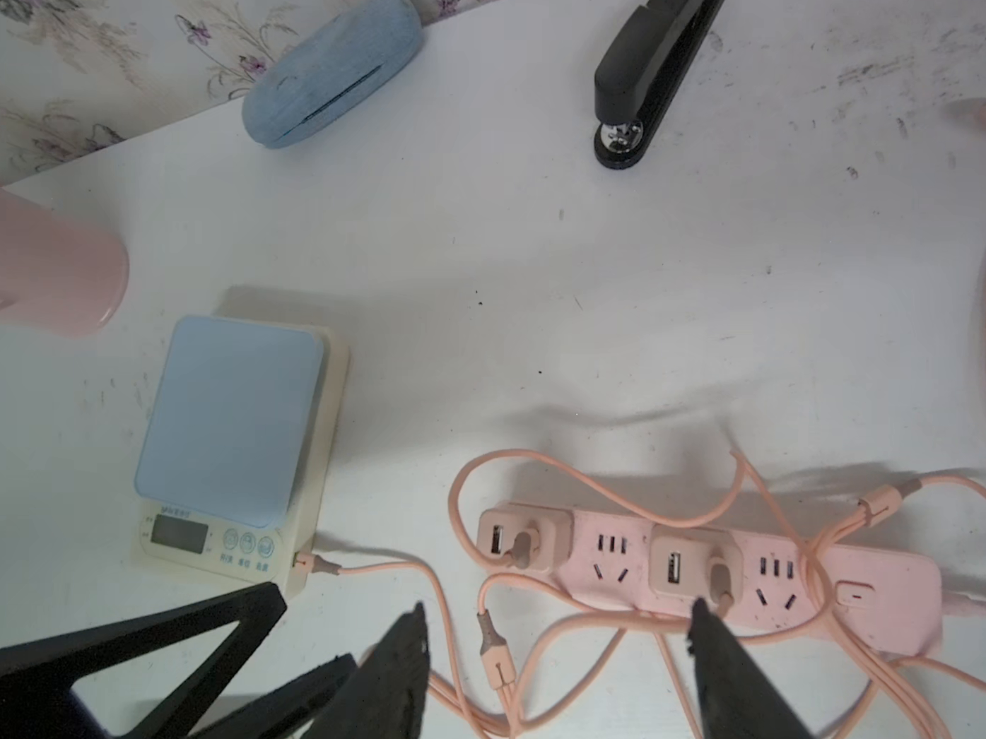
If the gripper were directly over the pink power strip but should be over the plug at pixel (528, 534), which way should it shift to correct the error, left or right?
[A] left
[B] right
A
If the plug were shoved straight toward the pink power strip, which way would it slide in the camera's view, right or left?
[A] right
[B] left
A
